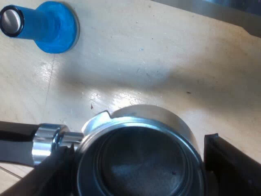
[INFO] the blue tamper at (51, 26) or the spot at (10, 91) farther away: The spot at (10, 91).
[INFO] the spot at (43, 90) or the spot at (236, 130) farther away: The spot at (43, 90).
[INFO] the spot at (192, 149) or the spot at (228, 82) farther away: The spot at (228, 82).
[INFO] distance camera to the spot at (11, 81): 286 millimeters.
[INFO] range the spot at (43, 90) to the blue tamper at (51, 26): 79 millimeters.
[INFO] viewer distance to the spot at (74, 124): 276 millimeters.
